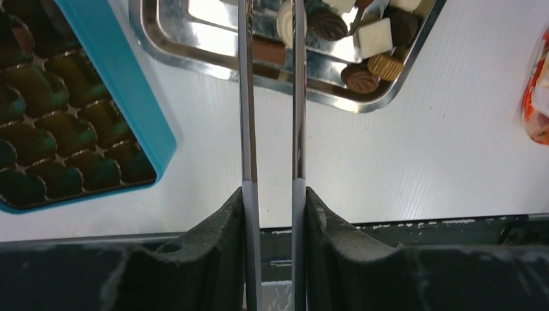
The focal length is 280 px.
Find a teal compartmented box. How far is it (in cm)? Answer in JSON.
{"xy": [88, 140], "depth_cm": 26.7}
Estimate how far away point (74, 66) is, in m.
0.242
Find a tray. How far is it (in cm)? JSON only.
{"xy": [184, 28], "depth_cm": 25.2}
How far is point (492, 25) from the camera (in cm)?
25.9
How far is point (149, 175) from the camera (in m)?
0.281
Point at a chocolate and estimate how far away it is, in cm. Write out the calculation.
Position in the image: (360, 81)
Edge pixels: (345, 68), (372, 90)
Span in pixels = √((372 − 345)² + (90 − 68)²) = 35 px
True span ≈ 3.4 cm
Distance from the camera = focal length × true span ÷ span in pixels = 280 × 3.4 ÷ 35 = 27.2 cm
